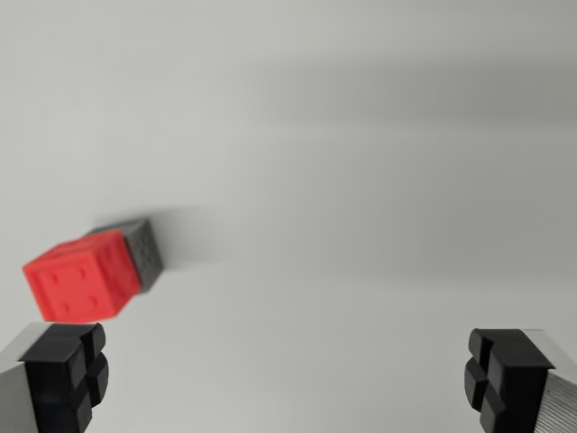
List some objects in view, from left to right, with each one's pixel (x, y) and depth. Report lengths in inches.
1. red cube: [90, 278], 13.1 in
2. gray cube: [138, 234], 15.9 in

